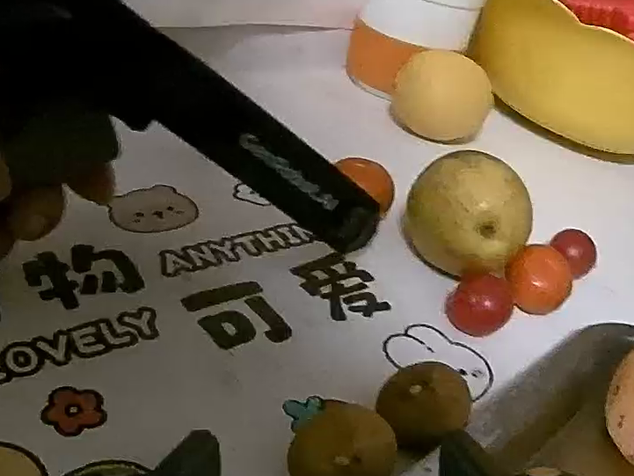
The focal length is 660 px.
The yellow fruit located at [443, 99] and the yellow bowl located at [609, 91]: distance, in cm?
I get 12.2 cm.
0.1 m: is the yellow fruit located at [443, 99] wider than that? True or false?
false
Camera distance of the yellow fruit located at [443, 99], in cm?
Around 37.1 cm.
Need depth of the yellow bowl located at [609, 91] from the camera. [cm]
39.3 cm.
